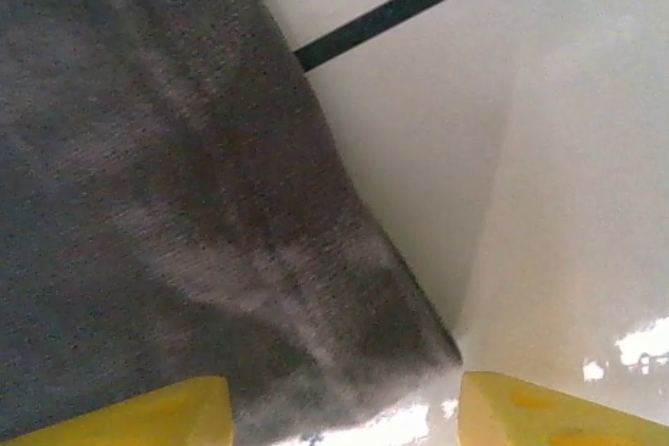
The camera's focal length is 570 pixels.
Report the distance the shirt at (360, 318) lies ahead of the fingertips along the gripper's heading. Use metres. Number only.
0.013

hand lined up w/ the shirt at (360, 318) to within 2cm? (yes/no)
yes

